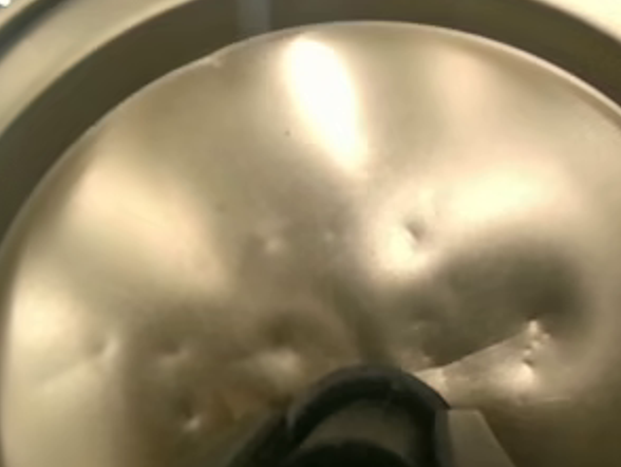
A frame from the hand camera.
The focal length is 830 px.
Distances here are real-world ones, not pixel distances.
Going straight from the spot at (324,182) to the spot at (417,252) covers 0.8 in.
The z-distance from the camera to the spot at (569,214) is 5.3 in.
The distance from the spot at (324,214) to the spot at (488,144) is 1.2 in.
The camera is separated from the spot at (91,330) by 5.8 in.
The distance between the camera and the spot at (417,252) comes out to 5.4 in.
